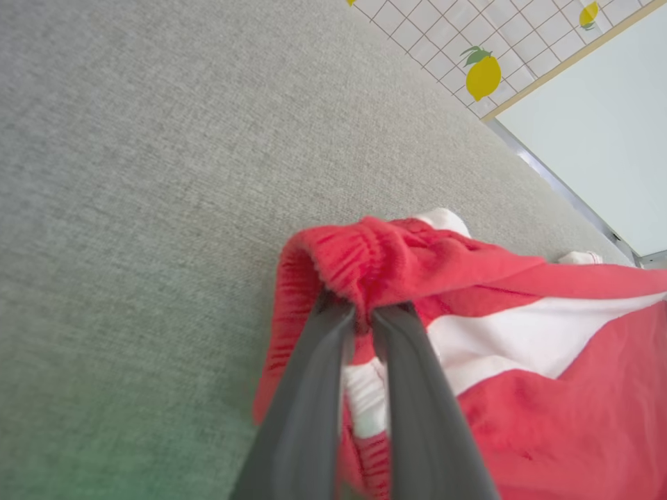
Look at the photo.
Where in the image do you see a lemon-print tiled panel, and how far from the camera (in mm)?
[483, 73], 693 millimetres
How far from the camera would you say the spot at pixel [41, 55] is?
Around 99 millimetres
